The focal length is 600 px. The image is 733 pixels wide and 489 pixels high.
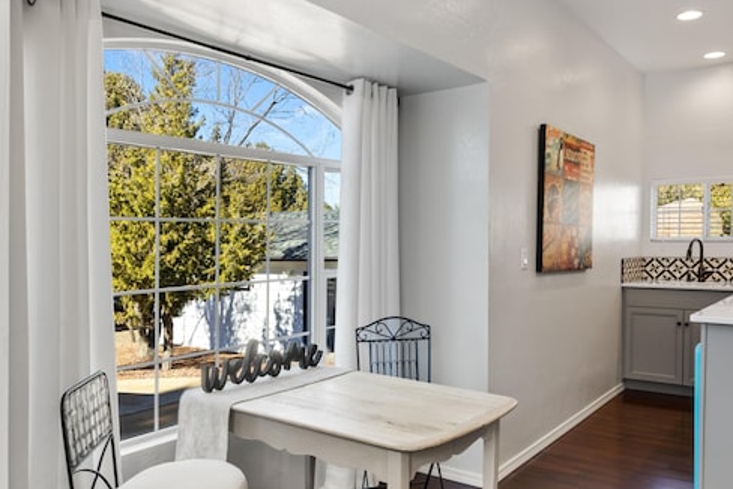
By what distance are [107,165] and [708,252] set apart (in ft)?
17.2

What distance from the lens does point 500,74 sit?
11.0ft

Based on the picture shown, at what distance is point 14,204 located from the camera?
183cm

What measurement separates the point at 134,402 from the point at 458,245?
5.92 ft

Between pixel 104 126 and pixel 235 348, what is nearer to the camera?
pixel 104 126

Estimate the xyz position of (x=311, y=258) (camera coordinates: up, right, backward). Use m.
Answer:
(-0.08, -0.29, -3.29)

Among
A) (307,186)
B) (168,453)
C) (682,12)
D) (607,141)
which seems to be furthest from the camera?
(607,141)

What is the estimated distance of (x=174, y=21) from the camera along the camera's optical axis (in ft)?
7.98

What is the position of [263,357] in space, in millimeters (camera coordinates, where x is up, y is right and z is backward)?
(-483, -433, -2580)

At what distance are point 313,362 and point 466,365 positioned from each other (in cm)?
98

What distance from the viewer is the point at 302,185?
10.6 ft

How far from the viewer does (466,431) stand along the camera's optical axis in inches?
75.8

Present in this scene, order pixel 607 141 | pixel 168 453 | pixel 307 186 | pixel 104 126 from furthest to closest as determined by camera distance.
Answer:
pixel 607 141, pixel 307 186, pixel 168 453, pixel 104 126

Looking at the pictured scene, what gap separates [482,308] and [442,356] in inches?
15.6

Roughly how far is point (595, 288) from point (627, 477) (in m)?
1.70

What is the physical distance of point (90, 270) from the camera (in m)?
2.09

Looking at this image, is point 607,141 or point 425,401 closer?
point 425,401

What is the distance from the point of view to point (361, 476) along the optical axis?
3126 mm

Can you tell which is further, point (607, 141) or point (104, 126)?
point (607, 141)

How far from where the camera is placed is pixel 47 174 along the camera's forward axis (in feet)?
6.45

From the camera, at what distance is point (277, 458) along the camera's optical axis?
287 centimetres

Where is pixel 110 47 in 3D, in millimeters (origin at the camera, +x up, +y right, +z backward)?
(766, -989, -2411)

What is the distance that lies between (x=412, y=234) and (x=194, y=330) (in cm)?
140
